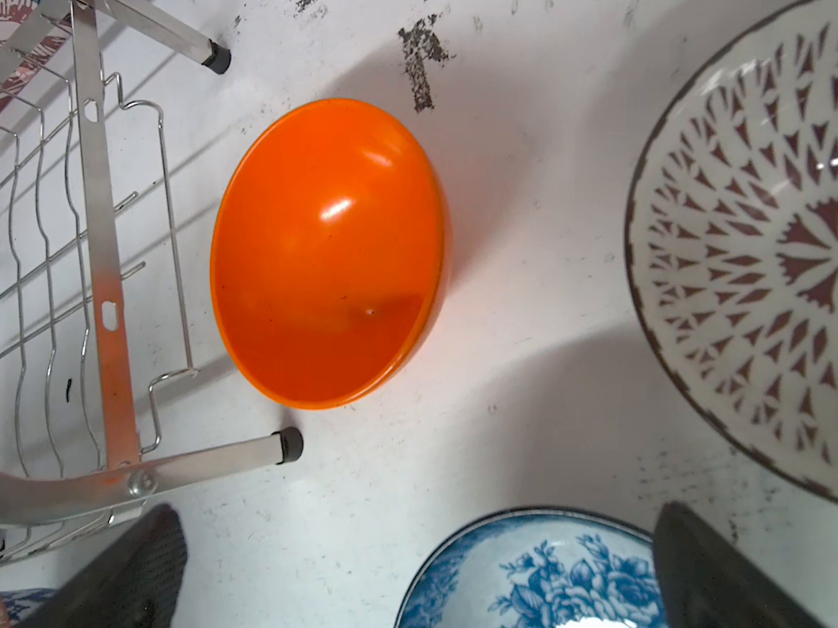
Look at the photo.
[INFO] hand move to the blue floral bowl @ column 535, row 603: 4.3 centimetres right, 9.5 centimetres down, 3.9 centimetres forward
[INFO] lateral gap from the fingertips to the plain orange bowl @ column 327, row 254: 4.1 centimetres left
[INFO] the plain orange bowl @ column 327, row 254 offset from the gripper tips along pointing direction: 13.8 centimetres
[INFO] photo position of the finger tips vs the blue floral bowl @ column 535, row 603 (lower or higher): higher
